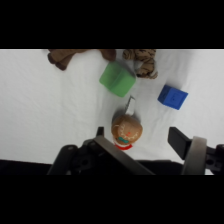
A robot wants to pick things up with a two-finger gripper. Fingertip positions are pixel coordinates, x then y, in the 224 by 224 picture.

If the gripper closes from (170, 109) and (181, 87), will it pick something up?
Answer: Yes

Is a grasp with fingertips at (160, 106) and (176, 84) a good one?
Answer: Yes

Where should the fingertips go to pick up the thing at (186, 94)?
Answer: [[166, 108], [175, 83]]

